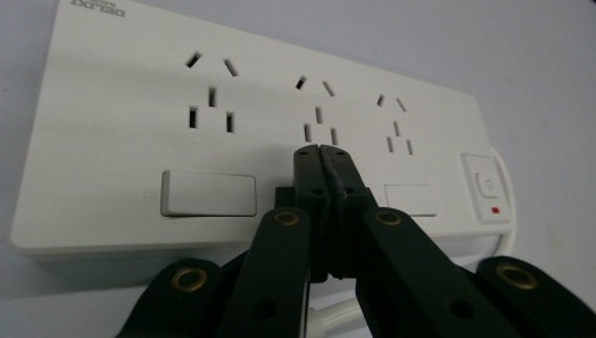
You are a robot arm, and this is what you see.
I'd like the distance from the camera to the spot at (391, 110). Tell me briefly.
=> 152 mm or so.
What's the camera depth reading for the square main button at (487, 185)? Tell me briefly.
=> About 165 mm from the camera.
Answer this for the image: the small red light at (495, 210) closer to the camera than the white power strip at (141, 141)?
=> no
